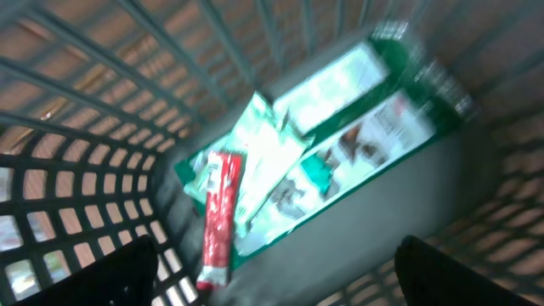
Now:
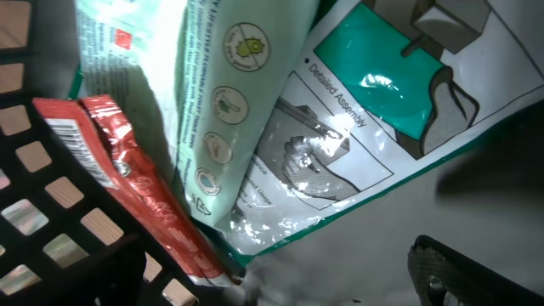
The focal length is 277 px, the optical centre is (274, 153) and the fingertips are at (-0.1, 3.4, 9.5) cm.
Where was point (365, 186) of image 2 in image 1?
[307, 212]
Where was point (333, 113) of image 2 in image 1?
[301, 184]
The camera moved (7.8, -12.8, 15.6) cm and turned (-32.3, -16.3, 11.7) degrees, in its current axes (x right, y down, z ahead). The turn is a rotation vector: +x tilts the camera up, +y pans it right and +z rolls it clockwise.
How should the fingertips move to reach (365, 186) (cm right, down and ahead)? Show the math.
Match in image 1: (307, 212)
Lens distortion: small
Without the rotation = (307, 212) rotated by (32.3, 16.3, -11.7) degrees = (393, 30)
Disparity in y = 30 - 186 = -156 px
Pixels from centre = 30 - 153 = -123 px
Depth = (focal length · move down - pixels from centre · move ahead) / disparity = (277 · (-12.8) - (-123) · 15.6) / (-156) = (-3545.6 - (-1918.8)) / (-156) = -1626.8 / (-156) = 10.4 cm
Right of the camera = (x - centre x) · depth / focal length = (365 - 274) · 10.4 / 277 = 3.4 cm
Down from the camera = (y - centre y) · depth / focal length = (186 - 153) · 10.4 / 277 = 1.2 cm
From the fingertips = (right, down, depth) - fingertips = (3.4, 1.2, 10.4) - (-0.1, 3.4, 9.5) = (3.5, -2.2, 0.9) cm
Between the fingers? no
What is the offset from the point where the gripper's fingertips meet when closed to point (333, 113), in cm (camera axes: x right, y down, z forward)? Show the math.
Match in image 1: (301, 184)
Lens distortion: small
Without the rotation = (301, 184) rotated by (32.3, 16.3, -11.7) degrees = (384, -3)
Disparity in y = -3 - 113 = -116 px
Pixels from centre = -3 - 153 = -156 px
Depth = (focal length · move down - pixels from centre · move ahead) / disparity = (277 · (-12.8) - (-156) · 15.6) / (-116) = (-3545.6 - (-2433.6)) / (-116) = -1112 / (-116) = 9.6 cm
Right of the camera = (x - centre x) · depth / focal length = (333 - 274) · 9.6 / 277 = 2.0 cm
Down from the camera = (y - centre y) · depth / focal length = (113 - 153) · 9.6 / 277 = -1.4 cm
From the fingertips = (right, down, depth) - fingertips = (2.0, -1.4, 9.6) - (-0.1, 3.4, 9.5) = (2.1, -4.8, 0.1) cm
Between the fingers? no
